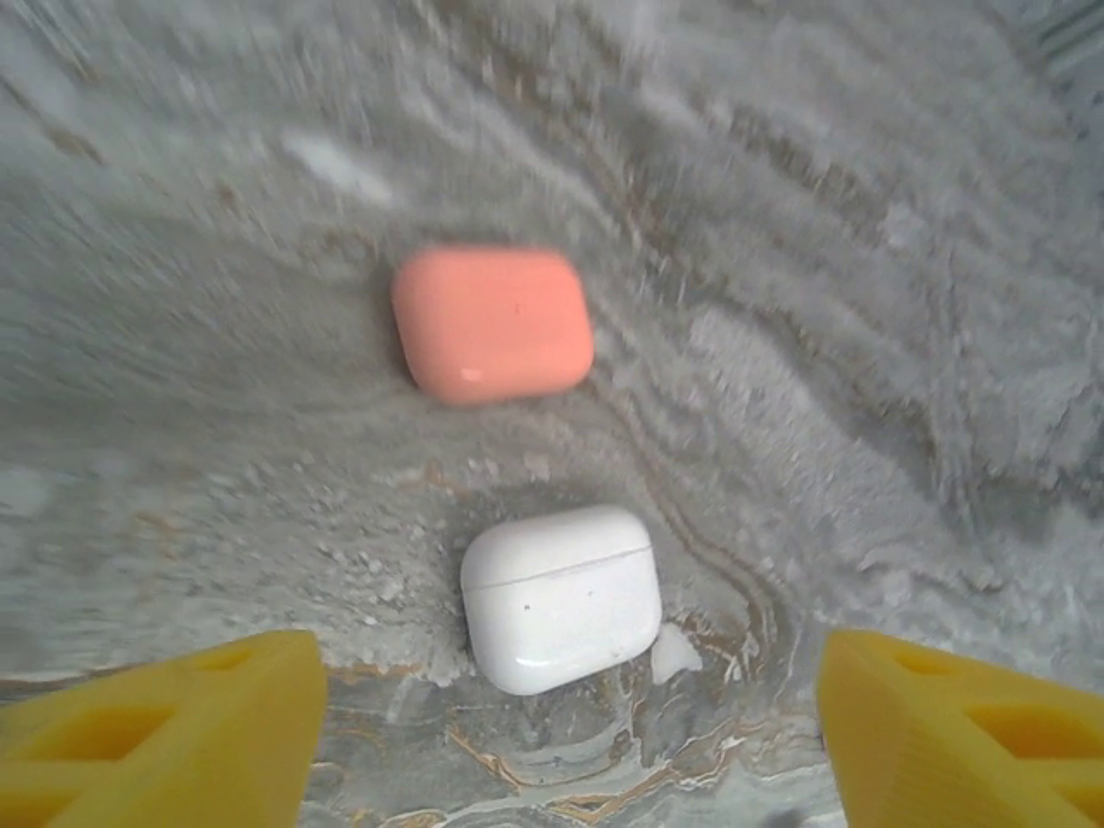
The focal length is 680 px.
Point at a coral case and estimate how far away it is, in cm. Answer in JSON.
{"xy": [494, 323], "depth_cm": 18.7}
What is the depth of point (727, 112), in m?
0.309
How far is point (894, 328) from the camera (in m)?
0.345
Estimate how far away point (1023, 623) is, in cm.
34.6
